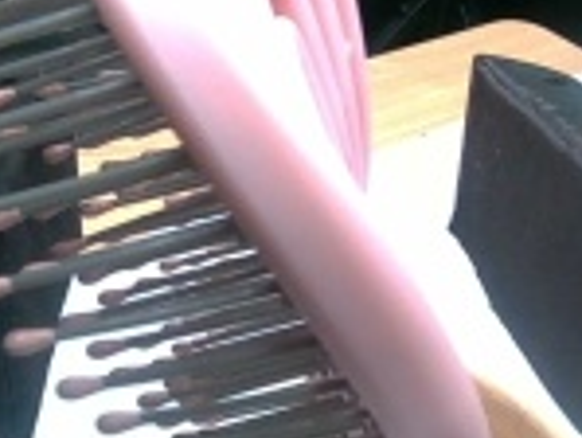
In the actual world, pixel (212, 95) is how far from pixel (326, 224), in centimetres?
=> About 1.4 cm
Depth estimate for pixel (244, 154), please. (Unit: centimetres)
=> About 6.8 cm
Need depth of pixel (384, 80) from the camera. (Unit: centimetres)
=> About 50.8 cm
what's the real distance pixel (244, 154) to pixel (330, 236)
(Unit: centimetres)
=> About 1.0 cm
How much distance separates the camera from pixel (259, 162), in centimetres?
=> About 6.9 cm
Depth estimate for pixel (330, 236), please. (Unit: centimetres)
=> About 7.1 cm
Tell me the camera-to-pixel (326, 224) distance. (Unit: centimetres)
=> About 7.1 cm
